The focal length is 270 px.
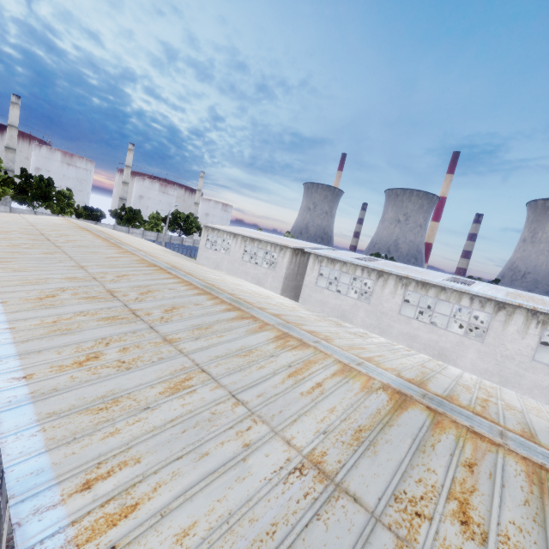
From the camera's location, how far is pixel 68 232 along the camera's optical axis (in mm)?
18578

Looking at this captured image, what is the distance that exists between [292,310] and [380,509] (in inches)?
370

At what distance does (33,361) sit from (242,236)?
2945cm

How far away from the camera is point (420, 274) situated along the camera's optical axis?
2239 cm

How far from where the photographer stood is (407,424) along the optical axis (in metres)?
5.18

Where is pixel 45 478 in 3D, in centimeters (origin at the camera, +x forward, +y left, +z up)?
(326, 272, -242)

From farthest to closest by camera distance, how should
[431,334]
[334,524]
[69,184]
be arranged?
[69,184] → [431,334] → [334,524]

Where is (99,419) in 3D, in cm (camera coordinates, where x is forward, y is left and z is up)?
(420, 269, -221)

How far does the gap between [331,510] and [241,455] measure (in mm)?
1354

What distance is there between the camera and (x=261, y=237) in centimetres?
3259

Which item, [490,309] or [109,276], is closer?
[109,276]

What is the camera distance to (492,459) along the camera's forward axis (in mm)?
4648

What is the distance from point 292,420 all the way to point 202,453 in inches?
63.5

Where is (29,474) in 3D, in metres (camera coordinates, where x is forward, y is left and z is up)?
(3.27, 2.92, -2.39)

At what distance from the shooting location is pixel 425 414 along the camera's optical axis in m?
5.54

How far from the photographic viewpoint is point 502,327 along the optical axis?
1769 centimetres

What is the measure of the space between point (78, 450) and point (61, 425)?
62 cm

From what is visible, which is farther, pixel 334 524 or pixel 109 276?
pixel 109 276

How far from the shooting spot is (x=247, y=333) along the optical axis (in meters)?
7.89

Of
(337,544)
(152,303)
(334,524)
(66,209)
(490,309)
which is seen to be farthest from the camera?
(66,209)

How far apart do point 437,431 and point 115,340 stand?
703 cm

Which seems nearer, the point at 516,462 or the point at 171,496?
the point at 171,496

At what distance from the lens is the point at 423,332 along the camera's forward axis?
67.5ft
